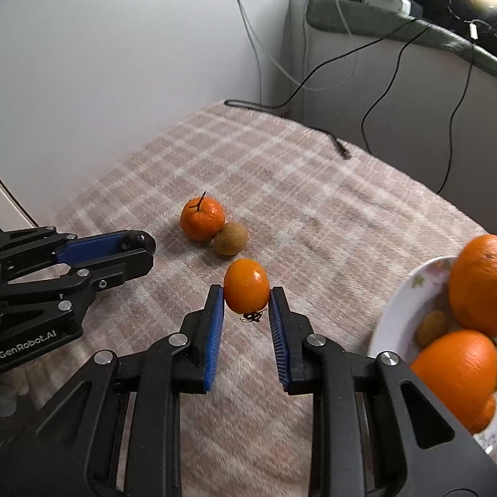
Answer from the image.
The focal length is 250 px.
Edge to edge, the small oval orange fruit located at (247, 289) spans 0.023 m.
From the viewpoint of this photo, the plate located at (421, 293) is 0.139 m away.
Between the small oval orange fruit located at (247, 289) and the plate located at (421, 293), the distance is 0.130 m.
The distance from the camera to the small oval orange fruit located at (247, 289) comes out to 0.115 m.
